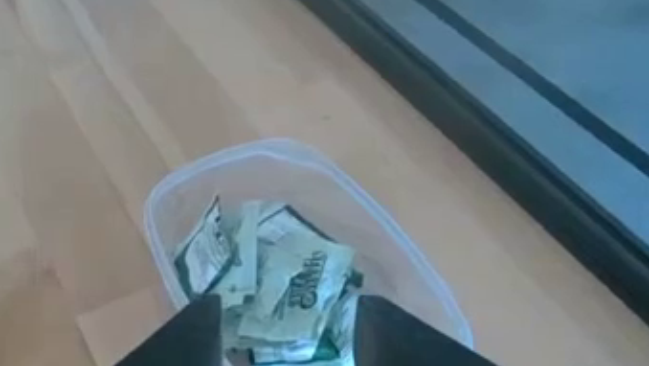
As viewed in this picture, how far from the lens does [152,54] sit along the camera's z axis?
404 mm

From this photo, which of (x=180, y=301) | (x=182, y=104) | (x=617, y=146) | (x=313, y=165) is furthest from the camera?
(x=617, y=146)

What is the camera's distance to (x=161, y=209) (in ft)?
0.922

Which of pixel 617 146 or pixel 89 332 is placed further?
pixel 617 146

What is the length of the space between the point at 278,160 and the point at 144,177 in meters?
0.076

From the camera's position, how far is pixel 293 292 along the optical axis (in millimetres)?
258

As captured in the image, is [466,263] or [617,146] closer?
[466,263]

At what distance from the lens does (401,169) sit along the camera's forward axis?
354 mm

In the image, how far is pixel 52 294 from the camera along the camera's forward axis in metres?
0.265

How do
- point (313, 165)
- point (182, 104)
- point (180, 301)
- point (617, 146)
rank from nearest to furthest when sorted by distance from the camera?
point (180, 301), point (313, 165), point (182, 104), point (617, 146)

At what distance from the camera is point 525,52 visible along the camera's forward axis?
196.7cm

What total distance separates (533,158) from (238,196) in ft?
0.537

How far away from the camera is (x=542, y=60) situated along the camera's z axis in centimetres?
195.2

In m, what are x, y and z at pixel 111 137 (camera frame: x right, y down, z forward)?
(-0.121, -0.026, 0.346)

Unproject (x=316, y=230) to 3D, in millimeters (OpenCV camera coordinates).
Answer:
(-5, 23, 300)

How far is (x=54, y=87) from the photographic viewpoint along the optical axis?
1.209 feet

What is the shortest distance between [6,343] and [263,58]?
24.5cm

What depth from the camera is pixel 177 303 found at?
0.795 ft

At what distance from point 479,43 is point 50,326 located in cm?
188.6

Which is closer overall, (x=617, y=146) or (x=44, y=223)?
(x=44, y=223)

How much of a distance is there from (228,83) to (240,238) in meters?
0.151

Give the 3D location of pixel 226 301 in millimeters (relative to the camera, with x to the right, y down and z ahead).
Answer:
(-40, 48, 249)

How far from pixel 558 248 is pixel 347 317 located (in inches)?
4.95
